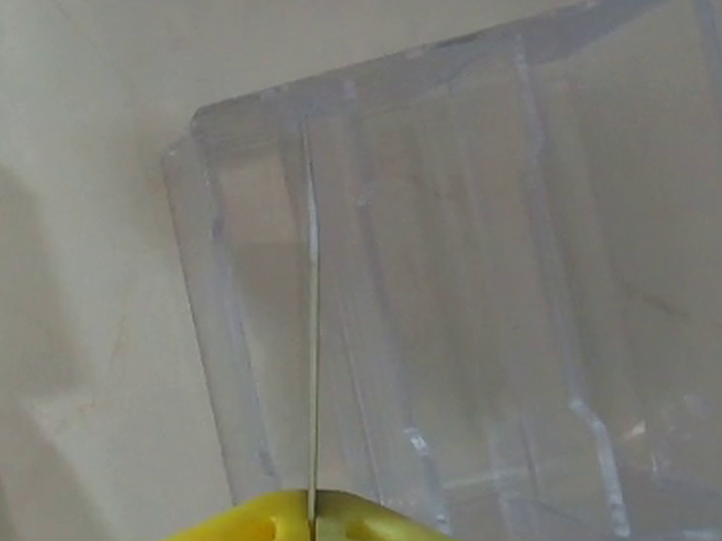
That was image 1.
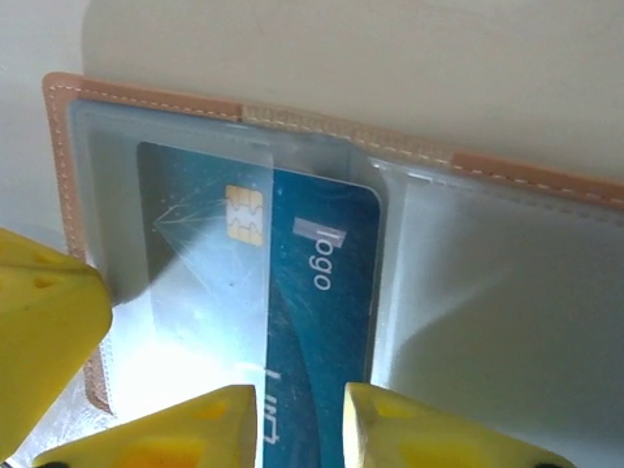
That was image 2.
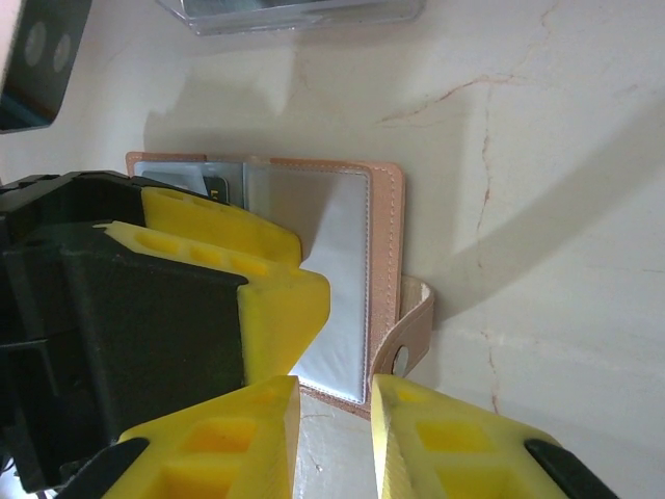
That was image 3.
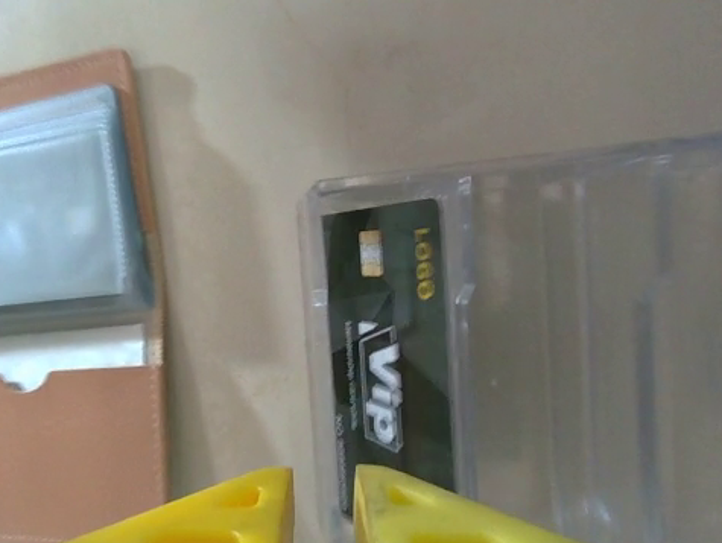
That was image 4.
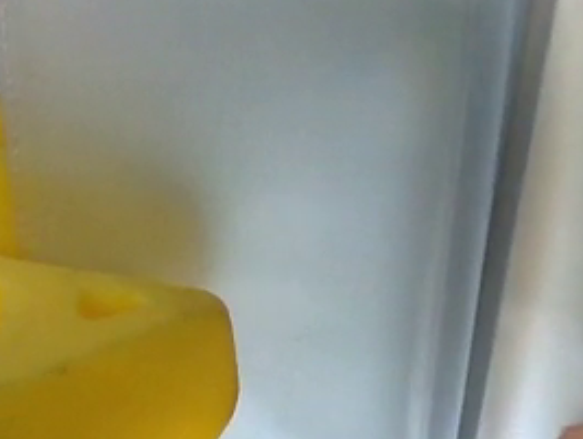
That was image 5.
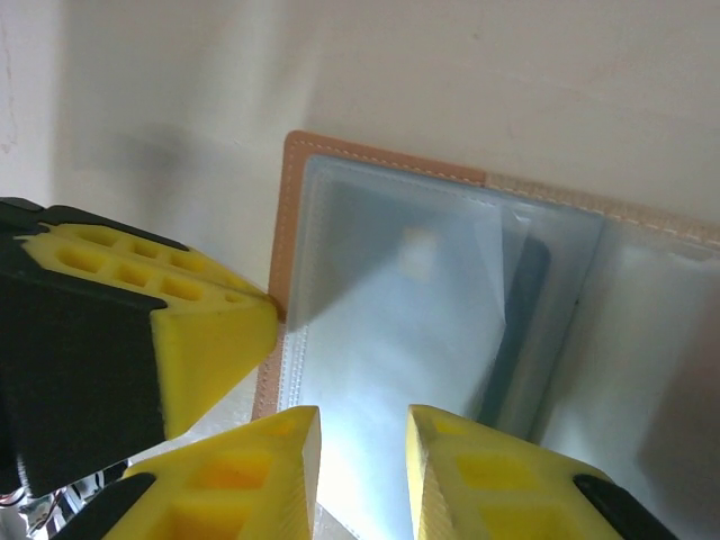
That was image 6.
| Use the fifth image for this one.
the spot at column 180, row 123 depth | 4 inches. |
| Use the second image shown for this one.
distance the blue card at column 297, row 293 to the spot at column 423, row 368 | 1 inch. |
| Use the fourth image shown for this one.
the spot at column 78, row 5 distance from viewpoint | 7 inches. |
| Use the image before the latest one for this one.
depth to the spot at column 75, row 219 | 4 inches. |
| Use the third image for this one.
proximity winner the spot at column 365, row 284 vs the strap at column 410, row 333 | The strap at column 410, row 333. |
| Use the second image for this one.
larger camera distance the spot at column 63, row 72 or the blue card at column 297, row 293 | The spot at column 63, row 72. |
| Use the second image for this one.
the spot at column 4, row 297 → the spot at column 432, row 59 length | 4 inches. |
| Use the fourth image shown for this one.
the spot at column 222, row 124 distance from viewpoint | 7 inches. |
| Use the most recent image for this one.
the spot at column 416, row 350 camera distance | 4 inches. |
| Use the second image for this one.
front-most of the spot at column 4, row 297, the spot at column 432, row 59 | The spot at column 432, row 59. |
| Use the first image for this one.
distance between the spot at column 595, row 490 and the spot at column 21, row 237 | 7 inches. |
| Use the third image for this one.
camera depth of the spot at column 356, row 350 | 6 inches. |
